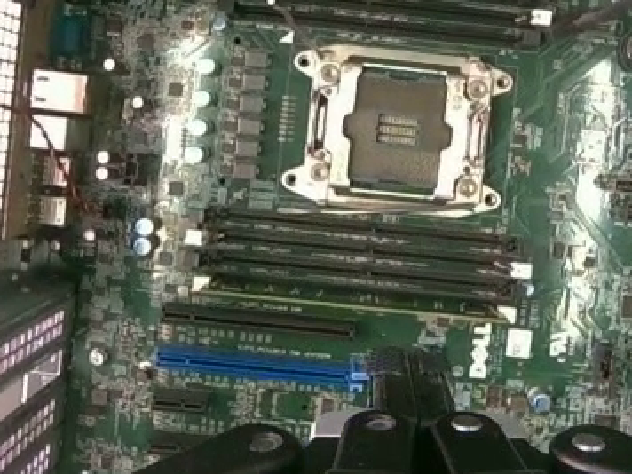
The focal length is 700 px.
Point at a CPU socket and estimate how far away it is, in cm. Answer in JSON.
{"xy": [398, 118], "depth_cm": 32.9}
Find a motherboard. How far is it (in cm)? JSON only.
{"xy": [343, 146], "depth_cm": 32.7}
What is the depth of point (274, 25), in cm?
33.0
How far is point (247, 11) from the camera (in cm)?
32.9
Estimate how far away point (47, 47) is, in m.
0.311
